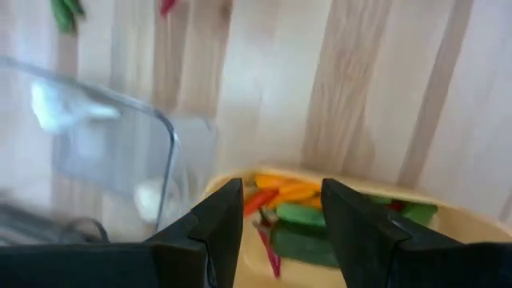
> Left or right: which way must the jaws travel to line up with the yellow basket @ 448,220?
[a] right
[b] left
a
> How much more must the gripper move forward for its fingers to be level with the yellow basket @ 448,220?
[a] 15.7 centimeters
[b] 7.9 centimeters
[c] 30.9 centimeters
b
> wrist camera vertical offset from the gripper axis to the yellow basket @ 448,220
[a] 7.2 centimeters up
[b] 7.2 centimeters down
b
